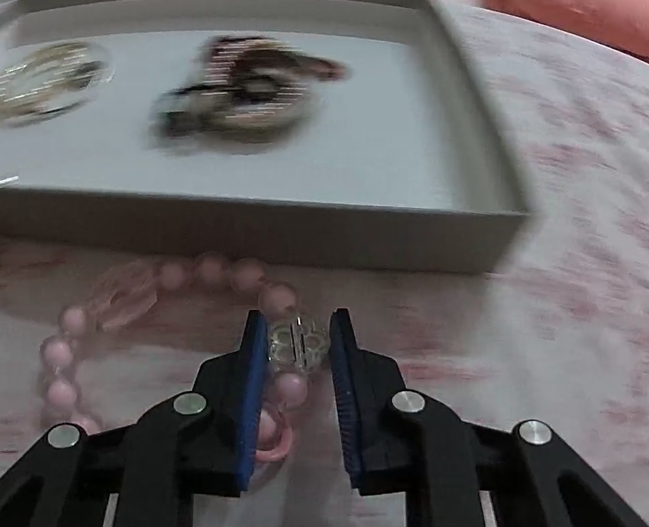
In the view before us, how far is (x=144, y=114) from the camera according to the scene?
0.186m

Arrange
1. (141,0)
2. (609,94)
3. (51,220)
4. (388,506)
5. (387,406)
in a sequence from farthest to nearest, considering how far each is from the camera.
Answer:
(609,94) → (141,0) → (51,220) → (388,506) → (387,406)

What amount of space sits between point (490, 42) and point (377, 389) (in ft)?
0.963

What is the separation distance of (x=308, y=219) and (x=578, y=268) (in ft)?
0.394

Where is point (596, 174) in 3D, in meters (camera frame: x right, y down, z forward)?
(0.153, -0.045, 0.193)

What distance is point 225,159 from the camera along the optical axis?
0.564ft

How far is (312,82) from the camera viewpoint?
0.206 metres

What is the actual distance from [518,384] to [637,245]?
110mm

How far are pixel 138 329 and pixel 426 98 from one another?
183 mm

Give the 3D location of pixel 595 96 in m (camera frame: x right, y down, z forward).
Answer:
(0.208, -0.118, 0.247)

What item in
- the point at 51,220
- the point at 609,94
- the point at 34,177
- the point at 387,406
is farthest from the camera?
the point at 609,94

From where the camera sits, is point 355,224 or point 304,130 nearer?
point 355,224

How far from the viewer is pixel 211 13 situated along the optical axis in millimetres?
243

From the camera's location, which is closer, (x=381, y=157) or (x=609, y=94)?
(x=381, y=157)

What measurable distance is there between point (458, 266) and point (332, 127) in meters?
0.091

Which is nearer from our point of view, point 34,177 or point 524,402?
point 524,402

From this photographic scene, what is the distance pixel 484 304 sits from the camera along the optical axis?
0.144m

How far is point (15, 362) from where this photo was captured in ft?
0.370

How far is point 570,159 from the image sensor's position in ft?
0.649

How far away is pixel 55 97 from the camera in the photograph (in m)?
0.191

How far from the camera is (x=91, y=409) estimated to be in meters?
0.110

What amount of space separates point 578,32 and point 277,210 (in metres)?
1.176

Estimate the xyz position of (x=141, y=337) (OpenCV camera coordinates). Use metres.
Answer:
(-0.059, 0.025, 0.125)
